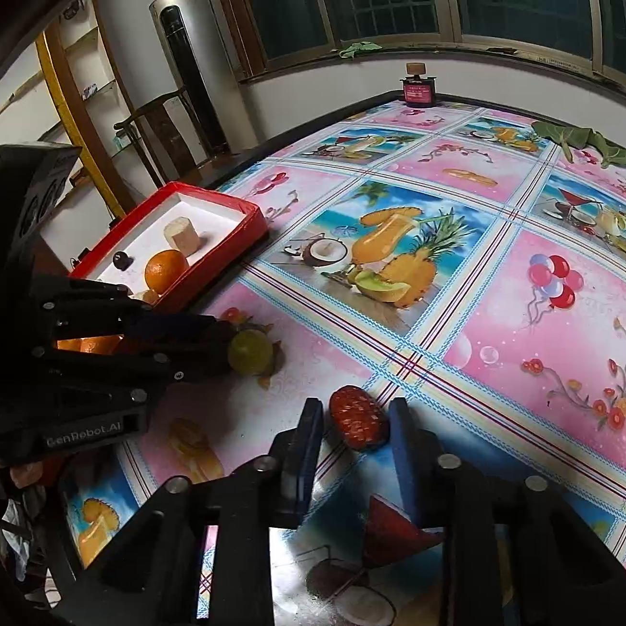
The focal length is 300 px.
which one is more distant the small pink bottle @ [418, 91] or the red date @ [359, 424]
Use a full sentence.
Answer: Seen from the camera, of the small pink bottle @ [418, 91] and the red date @ [359, 424] the further one is the small pink bottle.
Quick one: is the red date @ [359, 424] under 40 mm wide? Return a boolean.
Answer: True
